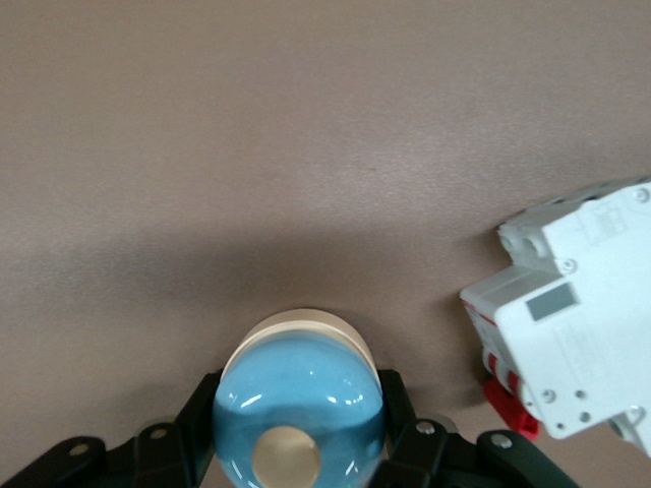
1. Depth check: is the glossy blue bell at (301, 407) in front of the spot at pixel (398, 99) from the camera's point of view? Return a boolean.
True
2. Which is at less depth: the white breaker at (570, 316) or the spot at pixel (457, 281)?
The white breaker at (570, 316).
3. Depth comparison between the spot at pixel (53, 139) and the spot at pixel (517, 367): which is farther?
The spot at pixel (53, 139).
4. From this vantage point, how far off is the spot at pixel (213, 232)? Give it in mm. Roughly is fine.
150mm.
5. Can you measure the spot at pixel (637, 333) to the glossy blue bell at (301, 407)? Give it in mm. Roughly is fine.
100mm.
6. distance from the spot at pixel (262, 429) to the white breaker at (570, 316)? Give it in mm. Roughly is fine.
96mm.
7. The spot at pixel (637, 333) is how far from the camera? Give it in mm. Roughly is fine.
113mm.
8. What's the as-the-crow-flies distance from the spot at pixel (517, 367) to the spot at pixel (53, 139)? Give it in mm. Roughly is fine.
182mm.
